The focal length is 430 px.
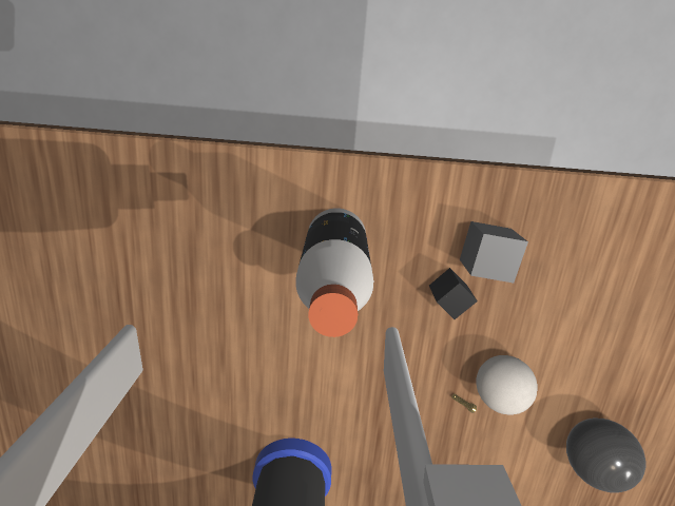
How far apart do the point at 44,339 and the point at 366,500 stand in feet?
1.34

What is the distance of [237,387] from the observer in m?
0.47

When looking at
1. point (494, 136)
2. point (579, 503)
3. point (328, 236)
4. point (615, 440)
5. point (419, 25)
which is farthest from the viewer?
point (494, 136)

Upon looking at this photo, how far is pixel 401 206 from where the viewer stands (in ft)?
1.30

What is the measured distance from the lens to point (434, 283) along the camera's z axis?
41.9 centimetres

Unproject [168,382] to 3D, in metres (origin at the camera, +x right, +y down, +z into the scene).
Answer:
(-0.184, 0.140, 0.466)

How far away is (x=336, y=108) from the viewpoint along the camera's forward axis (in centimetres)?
107.6

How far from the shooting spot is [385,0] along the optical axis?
0.99 metres

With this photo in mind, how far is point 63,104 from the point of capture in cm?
108.2

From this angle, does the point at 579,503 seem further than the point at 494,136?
No

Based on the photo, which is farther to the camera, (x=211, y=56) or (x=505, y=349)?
(x=211, y=56)

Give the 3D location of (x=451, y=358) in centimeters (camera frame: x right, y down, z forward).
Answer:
(12.0, 11.2, 45.2)

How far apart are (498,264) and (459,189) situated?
0.08 metres

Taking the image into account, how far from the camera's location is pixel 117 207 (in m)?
0.40

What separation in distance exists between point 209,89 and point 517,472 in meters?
1.02

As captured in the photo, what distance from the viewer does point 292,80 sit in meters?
1.06

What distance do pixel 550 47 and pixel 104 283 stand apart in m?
1.08

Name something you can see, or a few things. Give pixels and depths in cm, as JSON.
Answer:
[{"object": "bolt", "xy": [464, 403], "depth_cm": 46.3}, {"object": "block", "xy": [452, 293], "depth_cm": 38.5}, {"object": "bottle", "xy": [334, 272], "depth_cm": 27.9}, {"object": "ball", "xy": [506, 385], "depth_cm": 40.2}]
